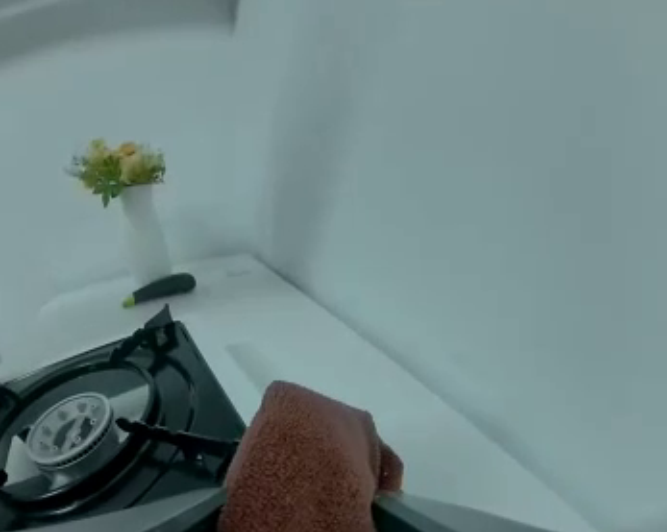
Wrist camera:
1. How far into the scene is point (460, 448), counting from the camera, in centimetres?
21.8 centimetres.
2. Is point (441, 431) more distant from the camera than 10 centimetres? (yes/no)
Yes.
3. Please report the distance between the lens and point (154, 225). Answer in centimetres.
60.0 centimetres.
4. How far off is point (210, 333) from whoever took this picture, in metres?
0.416 metres.
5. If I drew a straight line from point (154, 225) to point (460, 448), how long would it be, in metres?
0.694 metres.
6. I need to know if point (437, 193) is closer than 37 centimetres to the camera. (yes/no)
Yes.
